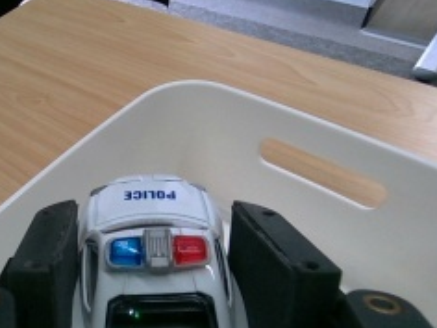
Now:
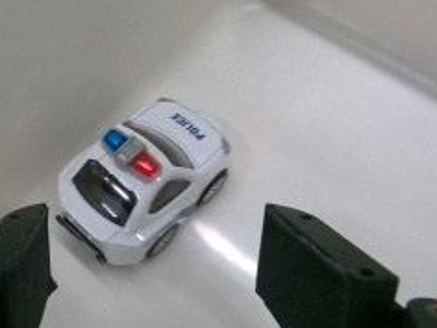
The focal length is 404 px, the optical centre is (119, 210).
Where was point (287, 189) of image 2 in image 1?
hidden
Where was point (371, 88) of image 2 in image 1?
hidden
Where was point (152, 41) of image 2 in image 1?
hidden
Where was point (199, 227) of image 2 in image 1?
out of view
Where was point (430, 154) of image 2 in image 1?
hidden
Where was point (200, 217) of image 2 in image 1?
hidden
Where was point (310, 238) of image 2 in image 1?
on the gripper
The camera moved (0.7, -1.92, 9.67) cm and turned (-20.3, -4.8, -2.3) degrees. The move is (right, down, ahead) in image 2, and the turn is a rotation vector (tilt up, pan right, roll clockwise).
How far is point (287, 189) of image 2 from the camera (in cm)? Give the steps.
In image 1: hidden, so can't triangulate
Depth ≈ 15.1 cm
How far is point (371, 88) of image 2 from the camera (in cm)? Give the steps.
In image 1: hidden, so can't triangulate
Depth ≈ 15.7 cm
